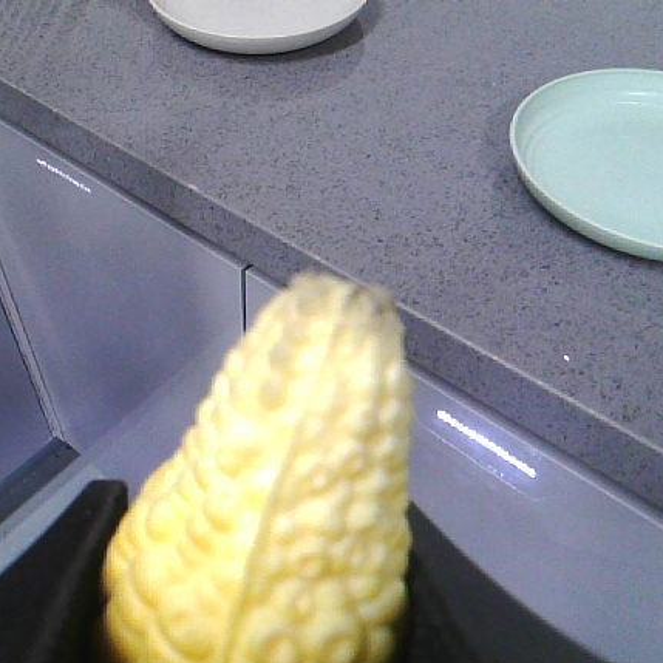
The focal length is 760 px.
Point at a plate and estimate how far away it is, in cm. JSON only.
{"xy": [243, 27], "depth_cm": 66.6}
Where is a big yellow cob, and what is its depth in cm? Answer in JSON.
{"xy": [257, 563], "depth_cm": 7.9}
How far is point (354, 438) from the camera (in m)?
0.08
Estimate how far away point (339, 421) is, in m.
0.08
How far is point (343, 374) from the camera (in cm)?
8.3
